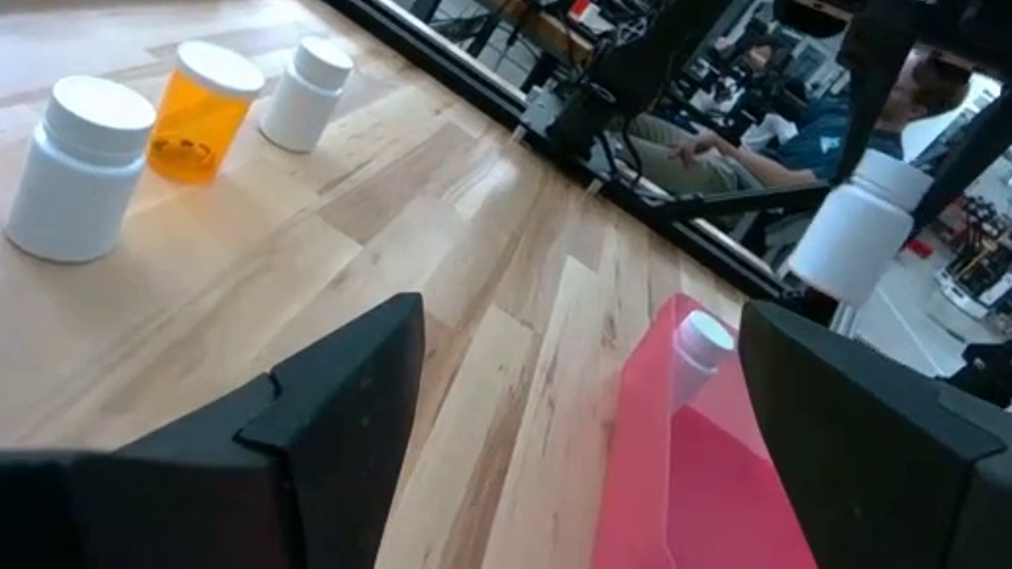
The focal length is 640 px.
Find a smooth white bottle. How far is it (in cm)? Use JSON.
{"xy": [850, 246], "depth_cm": 30.2}
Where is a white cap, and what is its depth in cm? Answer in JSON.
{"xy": [218, 67], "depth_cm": 33.1}
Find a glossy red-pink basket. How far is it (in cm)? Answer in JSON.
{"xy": [697, 513], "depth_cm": 37.7}
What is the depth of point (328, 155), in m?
0.462
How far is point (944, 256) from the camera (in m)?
4.295
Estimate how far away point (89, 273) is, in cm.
26.8
